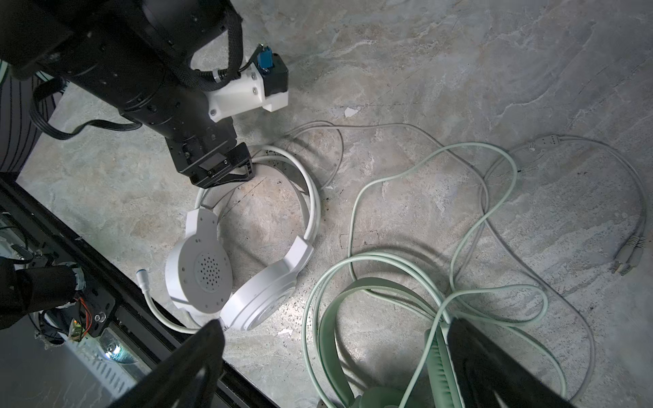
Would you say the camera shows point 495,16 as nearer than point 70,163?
Yes

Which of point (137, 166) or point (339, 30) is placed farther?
point (137, 166)

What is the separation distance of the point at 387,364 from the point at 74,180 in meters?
0.622

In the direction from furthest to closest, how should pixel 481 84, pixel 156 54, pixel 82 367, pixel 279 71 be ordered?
pixel 82 367 → pixel 481 84 → pixel 279 71 → pixel 156 54

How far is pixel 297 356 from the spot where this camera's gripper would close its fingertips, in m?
0.281

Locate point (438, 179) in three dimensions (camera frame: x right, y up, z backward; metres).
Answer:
(0.142, 0.028, -0.316)

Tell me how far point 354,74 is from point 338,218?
21.1 centimetres

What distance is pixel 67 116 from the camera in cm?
45.5

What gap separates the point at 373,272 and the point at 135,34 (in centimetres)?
32.2

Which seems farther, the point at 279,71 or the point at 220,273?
the point at 220,273

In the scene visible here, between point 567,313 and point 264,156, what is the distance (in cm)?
44.3

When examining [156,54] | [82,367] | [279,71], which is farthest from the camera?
[82,367]

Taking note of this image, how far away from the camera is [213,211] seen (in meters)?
0.373

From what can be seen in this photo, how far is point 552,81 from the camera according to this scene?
305 millimetres

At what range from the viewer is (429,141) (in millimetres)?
324

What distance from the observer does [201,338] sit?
85 mm

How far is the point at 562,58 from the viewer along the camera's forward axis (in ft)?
1.005

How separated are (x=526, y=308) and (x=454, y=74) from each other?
30.5 centimetres

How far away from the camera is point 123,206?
406 mm

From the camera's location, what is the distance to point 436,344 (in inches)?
9.06

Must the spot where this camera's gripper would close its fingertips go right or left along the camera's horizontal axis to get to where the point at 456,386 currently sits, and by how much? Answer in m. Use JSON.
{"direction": "right", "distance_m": 0.106}

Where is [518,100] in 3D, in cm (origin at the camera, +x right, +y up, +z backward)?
(24.6, 12.7, -31.0)

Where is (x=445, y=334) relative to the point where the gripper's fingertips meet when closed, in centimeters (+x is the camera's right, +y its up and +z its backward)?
(11.1, -7.5, -13.6)

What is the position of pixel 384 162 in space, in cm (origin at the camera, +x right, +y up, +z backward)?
(7.1, 5.1, -33.2)

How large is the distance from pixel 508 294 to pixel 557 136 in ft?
0.645

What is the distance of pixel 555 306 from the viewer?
0.905 feet

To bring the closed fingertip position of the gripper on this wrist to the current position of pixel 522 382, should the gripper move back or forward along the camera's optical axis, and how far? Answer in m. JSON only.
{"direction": "back", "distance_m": 0.035}
